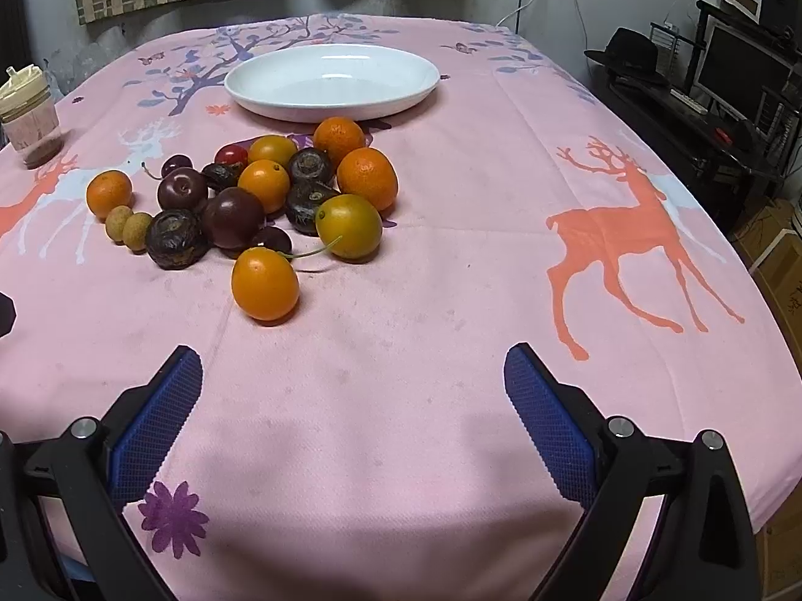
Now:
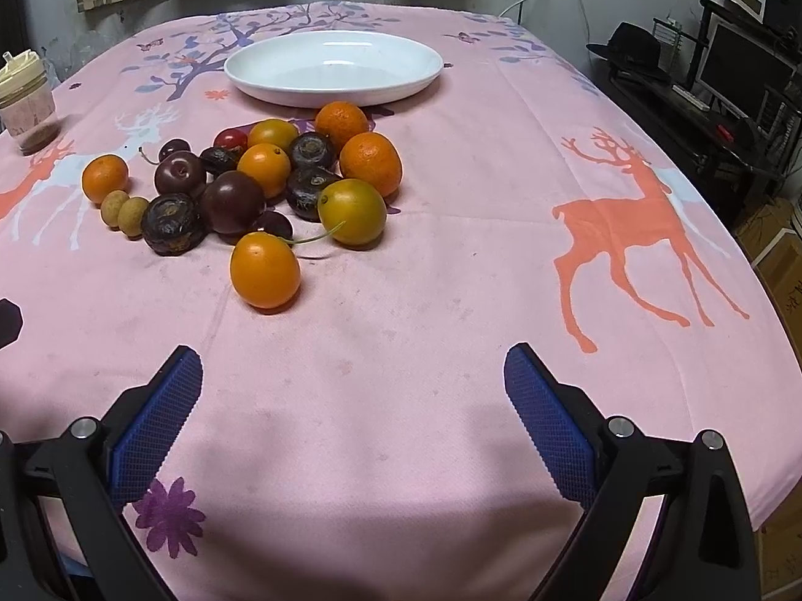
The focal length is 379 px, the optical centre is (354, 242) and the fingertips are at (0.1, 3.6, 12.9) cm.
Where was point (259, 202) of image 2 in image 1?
[259, 217]
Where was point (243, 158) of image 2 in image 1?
[243, 174]
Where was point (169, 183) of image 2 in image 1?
[171, 199]
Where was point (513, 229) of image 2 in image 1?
[507, 240]
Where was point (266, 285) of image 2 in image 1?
[266, 298]
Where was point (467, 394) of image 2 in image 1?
[461, 401]
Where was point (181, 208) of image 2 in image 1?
[184, 223]
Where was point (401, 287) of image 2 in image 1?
[397, 299]
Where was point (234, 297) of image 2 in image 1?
[236, 310]
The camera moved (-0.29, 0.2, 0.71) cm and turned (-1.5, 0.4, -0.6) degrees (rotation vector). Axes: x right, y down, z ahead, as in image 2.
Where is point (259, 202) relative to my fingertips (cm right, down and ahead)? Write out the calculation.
Same point in image 1: (259, 217)
Lens distortion: small
With the camera's turn undone = (259, 217) rotated by (1.5, -0.4, 0.6) degrees = (256, 206)
Parallax in y = 206 - 202 = 4 px, too small to triangulate
Depth by eye ≈ 22.0 cm
Right of the camera = (x - centre x) · depth / focal length = (259 - 354) · 22.0 / 379 = -5.5 cm
Down from the camera = (y - centre y) · depth / focal length = (202 - 242) · 22.0 / 379 = -2.3 cm
Offset = (right, down, depth) - fingertips = (-5.5, -2.3, 22.0) - (0.1, 3.6, 12.9) = (-5.6, -5.9, 9.1) cm
Between the fingers? no
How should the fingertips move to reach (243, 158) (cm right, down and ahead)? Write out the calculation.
Same point in image 1: (243, 174)
Lens distortion: small
With the camera's turn undone = (243, 174) rotated by (1.5, -0.4, 0.6) degrees = (240, 162)
Parallax in y = 162 - 158 = 4 px, too small to triangulate
Depth by eye ≈ 24.5 cm
Right of the camera ≈ -7.5 cm
Down from the camera ≈ -5.7 cm
Offset = (right, down, depth) - fingertips = (-7.5, -5.7, 24.5) - (0.1, 3.6, 12.9) = (-7.6, -9.3, 11.6) cm
Between the fingers? no
